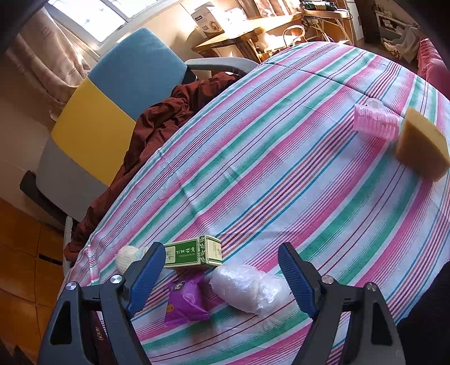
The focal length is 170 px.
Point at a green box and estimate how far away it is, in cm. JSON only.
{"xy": [193, 252], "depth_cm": 17.5}
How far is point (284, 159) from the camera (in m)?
0.20
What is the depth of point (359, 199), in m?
0.14
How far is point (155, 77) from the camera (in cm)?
63.3
